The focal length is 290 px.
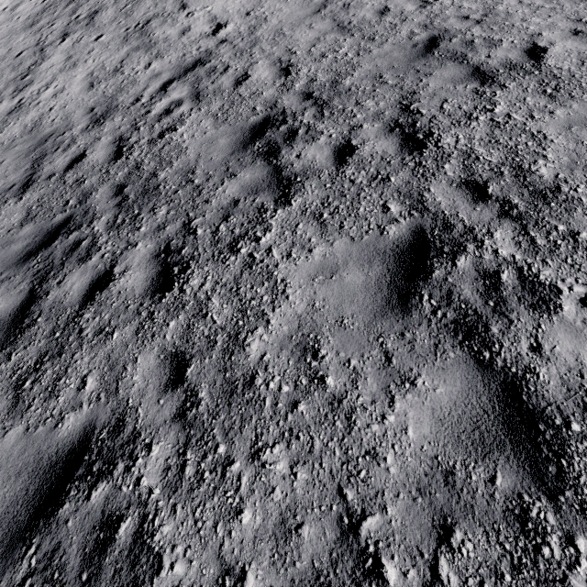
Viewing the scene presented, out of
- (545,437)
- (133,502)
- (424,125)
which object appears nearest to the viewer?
(545,437)

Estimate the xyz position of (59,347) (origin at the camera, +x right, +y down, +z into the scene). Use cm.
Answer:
(-288, 66, 361)

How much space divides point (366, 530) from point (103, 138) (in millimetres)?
8449

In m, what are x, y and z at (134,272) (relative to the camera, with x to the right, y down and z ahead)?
(-2.21, -0.29, 4.07)

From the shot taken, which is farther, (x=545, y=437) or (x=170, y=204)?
(x=170, y=204)

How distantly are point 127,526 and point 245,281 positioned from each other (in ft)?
8.18

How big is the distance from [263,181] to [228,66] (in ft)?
16.0

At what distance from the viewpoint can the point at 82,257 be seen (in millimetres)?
4535

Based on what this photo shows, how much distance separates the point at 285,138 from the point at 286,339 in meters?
3.90

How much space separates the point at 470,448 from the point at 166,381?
2788 mm

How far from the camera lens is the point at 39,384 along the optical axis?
335cm

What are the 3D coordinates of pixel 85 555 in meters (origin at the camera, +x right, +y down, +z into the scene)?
(-1.65, 2.08, 2.33)

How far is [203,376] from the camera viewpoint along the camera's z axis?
2.99m

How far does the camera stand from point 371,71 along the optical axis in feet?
19.7

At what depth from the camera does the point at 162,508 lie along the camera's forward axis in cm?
241

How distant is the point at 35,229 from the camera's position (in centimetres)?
530

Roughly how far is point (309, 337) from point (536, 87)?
5.46m

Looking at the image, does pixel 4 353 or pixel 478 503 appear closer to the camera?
pixel 478 503

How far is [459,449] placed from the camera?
7.30 ft

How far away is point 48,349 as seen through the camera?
3623 millimetres

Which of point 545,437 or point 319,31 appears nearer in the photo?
point 545,437

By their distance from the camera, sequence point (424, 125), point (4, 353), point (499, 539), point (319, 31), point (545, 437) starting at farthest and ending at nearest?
point (319, 31) → point (424, 125) → point (4, 353) → point (545, 437) → point (499, 539)

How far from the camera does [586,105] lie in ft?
13.7
